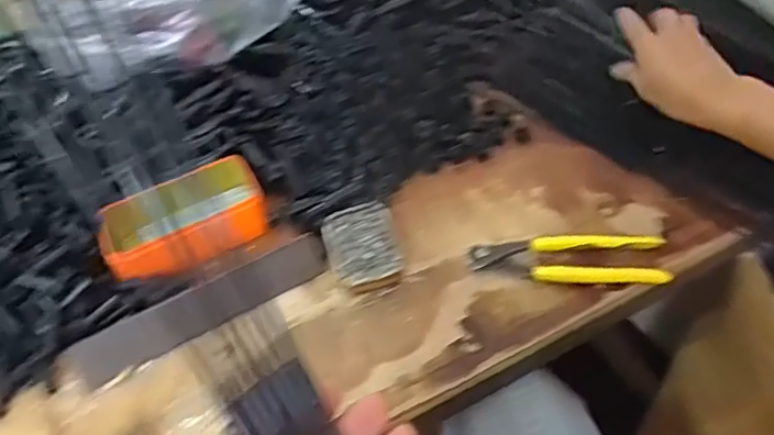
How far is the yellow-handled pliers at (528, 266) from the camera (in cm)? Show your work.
Edges: (471, 269), (661, 269)
True span across the line of sight ≈ 16.7 cm
Span in pixels = 661 - 471 = 190 px
Focal length ≈ 620 px
Depth = focal length · true span / span in pixels = 620 · 16.7 / 190 = 54.5 cm
